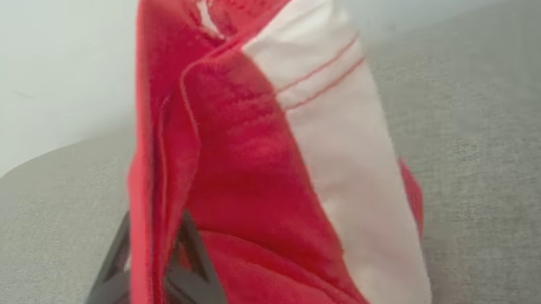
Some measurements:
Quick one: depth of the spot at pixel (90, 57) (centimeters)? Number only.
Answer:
56.5
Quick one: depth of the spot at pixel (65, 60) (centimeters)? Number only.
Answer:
57.6
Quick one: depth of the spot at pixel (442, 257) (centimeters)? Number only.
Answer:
21.4
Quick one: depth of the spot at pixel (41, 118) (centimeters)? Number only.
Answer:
69.1
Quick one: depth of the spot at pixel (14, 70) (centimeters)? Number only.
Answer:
60.2
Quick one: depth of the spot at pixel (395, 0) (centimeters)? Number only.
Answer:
46.5
